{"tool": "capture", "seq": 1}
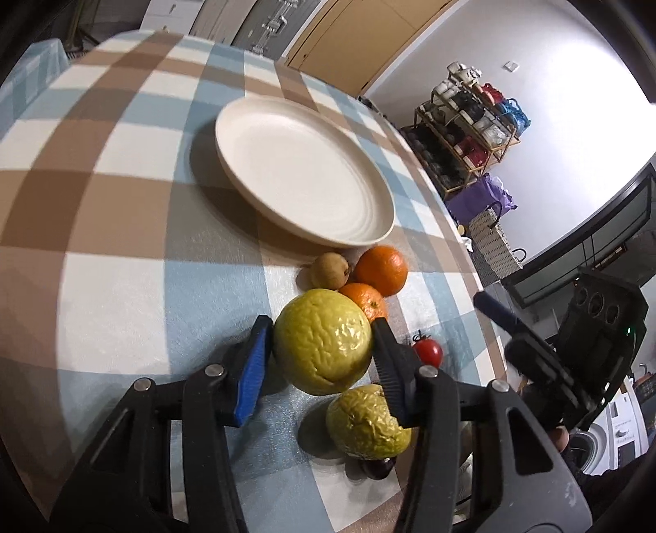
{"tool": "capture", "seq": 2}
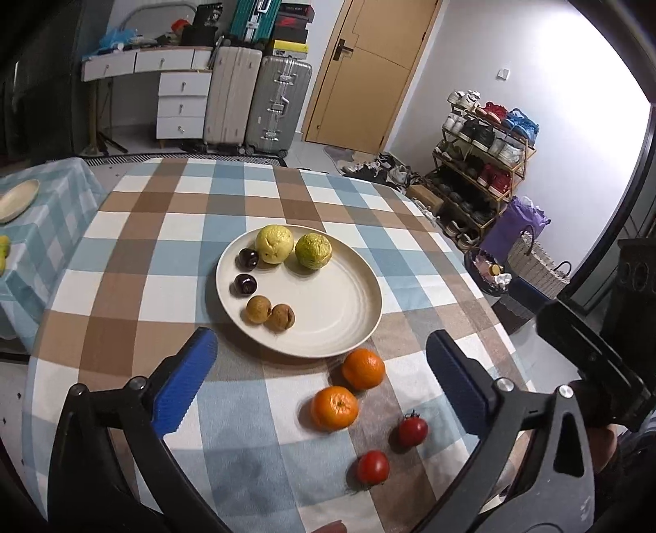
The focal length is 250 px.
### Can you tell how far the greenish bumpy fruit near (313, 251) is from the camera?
30.8 centimeters.

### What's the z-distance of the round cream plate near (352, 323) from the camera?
29.2 centimeters.

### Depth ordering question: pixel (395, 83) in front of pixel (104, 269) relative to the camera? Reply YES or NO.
NO.

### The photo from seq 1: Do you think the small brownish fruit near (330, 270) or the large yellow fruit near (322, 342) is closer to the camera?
The large yellow fruit.

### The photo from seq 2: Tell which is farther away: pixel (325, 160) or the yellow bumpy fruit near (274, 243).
Pixel (325, 160).

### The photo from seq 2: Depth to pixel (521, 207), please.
112.2 centimeters.

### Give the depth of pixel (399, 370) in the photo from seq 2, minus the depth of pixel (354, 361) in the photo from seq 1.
16.2 centimeters.

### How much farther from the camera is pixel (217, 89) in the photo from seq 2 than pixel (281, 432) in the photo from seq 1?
116.5 centimeters.

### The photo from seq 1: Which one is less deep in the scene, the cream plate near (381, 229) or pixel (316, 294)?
Pixel (316, 294).

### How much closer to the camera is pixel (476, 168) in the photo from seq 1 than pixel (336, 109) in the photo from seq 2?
82.1 centimeters.

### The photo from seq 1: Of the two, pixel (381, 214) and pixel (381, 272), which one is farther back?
Pixel (381, 214).

